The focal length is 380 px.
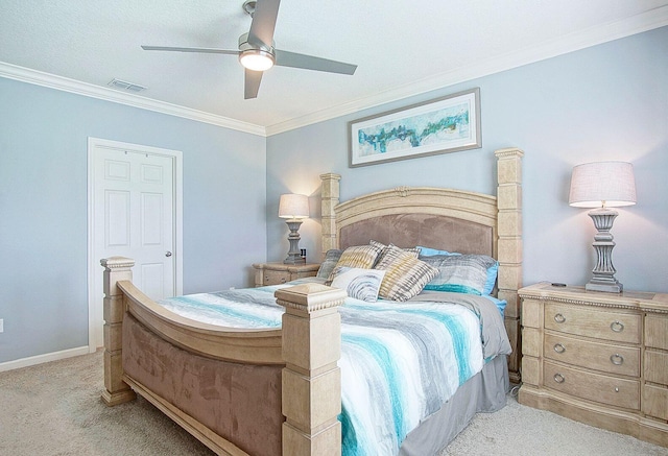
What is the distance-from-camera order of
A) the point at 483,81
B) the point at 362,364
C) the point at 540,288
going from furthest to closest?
the point at 483,81 → the point at 540,288 → the point at 362,364

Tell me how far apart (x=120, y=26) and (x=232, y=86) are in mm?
1147

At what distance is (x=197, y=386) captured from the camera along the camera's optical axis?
170 cm

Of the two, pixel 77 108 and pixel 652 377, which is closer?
pixel 652 377

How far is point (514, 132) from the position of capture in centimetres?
296

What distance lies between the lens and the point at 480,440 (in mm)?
2029

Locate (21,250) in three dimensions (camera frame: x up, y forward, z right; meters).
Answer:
(-0.20, 3.25, -2.67)

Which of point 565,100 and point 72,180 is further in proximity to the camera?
point 72,180

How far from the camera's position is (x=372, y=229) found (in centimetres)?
373

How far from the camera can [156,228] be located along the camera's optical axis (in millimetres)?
4141

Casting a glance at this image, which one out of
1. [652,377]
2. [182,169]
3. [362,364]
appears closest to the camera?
[362,364]

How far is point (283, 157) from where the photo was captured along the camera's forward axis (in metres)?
4.86

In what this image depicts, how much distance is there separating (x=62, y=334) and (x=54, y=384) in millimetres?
764

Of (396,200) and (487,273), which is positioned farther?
(396,200)

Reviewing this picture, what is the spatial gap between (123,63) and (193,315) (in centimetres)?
227

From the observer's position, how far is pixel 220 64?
311 centimetres

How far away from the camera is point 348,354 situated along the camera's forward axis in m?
1.43

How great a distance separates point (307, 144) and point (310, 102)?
2.01 feet

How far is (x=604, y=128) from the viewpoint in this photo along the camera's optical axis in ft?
8.41

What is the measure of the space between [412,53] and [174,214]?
9.83 feet

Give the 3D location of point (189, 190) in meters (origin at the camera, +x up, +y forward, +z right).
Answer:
(0.43, 4.38, -1.66)

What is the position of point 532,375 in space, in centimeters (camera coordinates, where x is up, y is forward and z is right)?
(-94, 244, 127)

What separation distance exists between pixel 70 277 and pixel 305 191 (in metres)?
2.51
